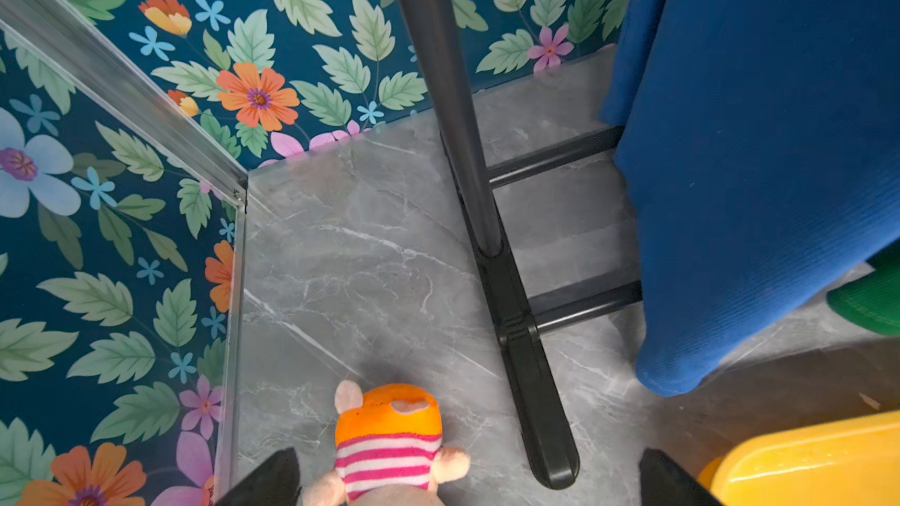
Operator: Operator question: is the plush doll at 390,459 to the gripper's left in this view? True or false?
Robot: True
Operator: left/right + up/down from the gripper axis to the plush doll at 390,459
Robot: Left by 2.3 inches / down by 5.4 inches
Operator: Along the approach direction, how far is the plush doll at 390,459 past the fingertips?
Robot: 4.1 inches
